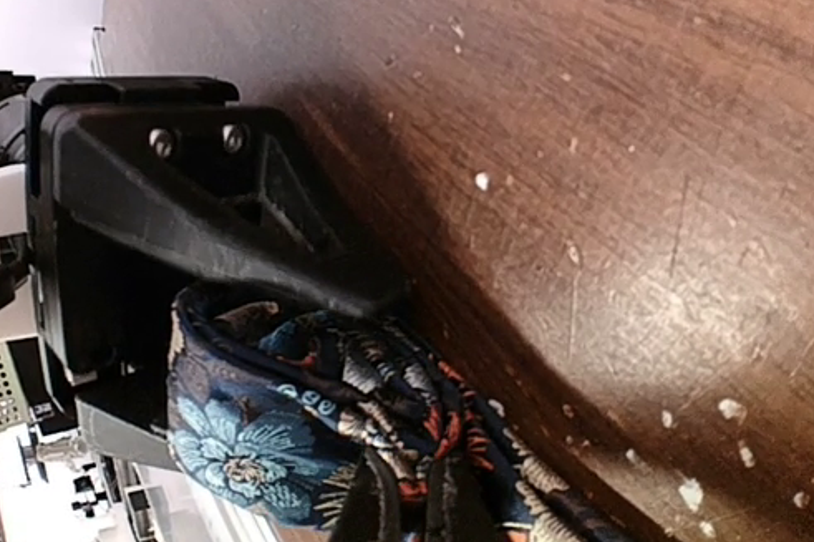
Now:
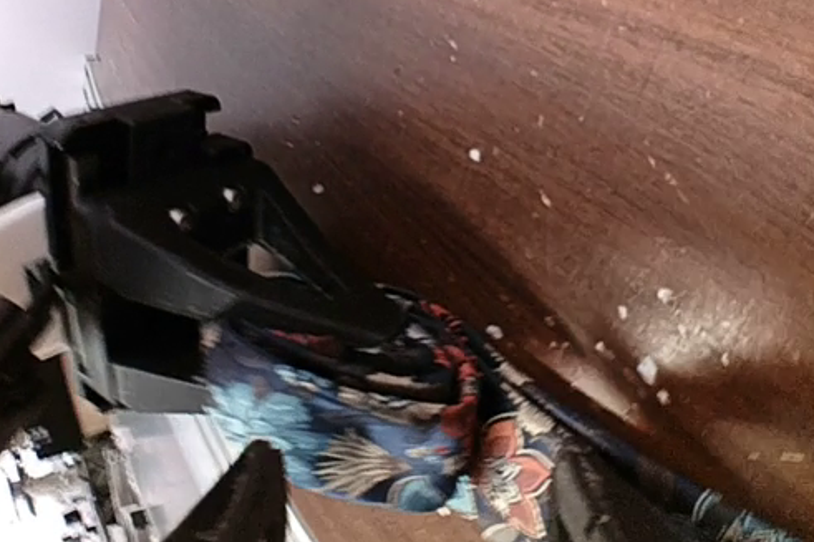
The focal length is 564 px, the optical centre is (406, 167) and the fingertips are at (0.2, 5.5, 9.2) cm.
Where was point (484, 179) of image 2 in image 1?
[493, 216]
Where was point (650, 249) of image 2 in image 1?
[717, 342]
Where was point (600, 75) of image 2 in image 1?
[664, 88]
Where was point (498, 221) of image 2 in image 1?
[507, 273]
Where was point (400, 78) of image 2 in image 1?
[392, 71]
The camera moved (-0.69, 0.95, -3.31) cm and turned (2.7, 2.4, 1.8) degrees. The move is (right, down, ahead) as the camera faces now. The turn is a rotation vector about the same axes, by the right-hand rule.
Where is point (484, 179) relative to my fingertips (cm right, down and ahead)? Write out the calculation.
Same point in image 1: (493, 216)
Lens distortion: small
Without the rotation = (493, 216) rotated by (-2.7, -2.4, -1.8) degrees = (471, 240)
Disparity in y = 240 − 179 = 61 px
Pixels from centre = 240 − 167 = 73 px
Depth = (focal length × move down − pixels from centre × move ahead) ÷ disparity = (564 × 0.95 − 73 × (-3.31)) ÷ 61 = (535.8 − (-241.63)) ÷ 61 = 777.43 ÷ 61 = 12.7 cm
Right of the camera = (x − centre x) × depth ÷ focal length = (484 − 406) × 12.7 ÷ 564 = 1.8 cm
Down from the camera = (y − centre y) × depth ÷ focal length = (179 − 167) × 12.7 ÷ 564 = 0.3 cm
From the fingertips = (right, down, depth) − fingertips = (1.8, 0.3, 12.7) − (0.2, 5.5, 9.2) = (1.6, -5.2, 3.5) cm
Between the fingers? no
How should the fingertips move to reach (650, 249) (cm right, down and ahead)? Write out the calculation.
Same point in image 1: (717, 342)
Lens distortion: too large to triangulate
Depth ≈ 9.6 cm
Right of the camera ≈ 4.5 cm
Down from the camera ≈ 1.5 cm
From the fingertips = (right, down, depth) − fingertips = (4.5, 1.5, 9.6) − (0.2, 5.5, 9.2) = (4.3, -4.0, 0.4) cm
Between the fingers? no
